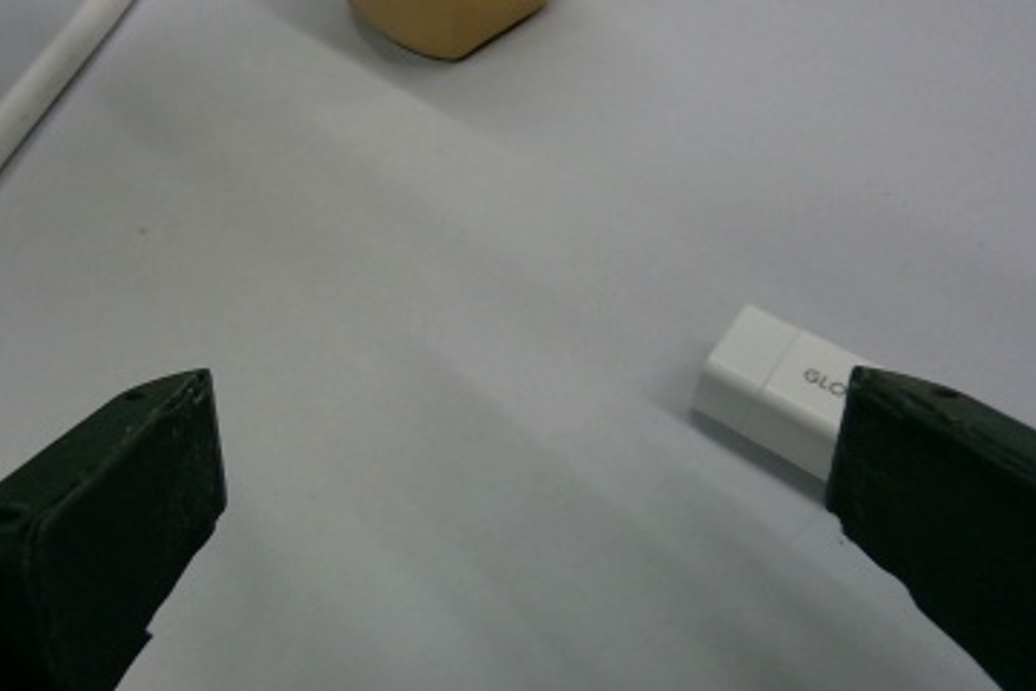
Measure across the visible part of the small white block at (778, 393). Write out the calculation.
Real size ≈ 2.5 cm
Edge pixels: (754, 443), (809, 333)
Size in the image = √((809 − 754)² + (443 − 333)²) = 123 px
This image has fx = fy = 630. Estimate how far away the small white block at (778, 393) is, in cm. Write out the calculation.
Depth = focal length × real size ÷ size in the image = 630 × 2.5 ÷ 123 = 12.8 cm
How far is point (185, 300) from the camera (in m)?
0.18
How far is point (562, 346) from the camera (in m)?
0.15
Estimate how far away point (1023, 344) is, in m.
0.14
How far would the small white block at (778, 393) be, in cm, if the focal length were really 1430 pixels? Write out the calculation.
Depth = focal length × real size ÷ size in the image = 1430 × 2.5 ÷ 123 = 29.1 cm
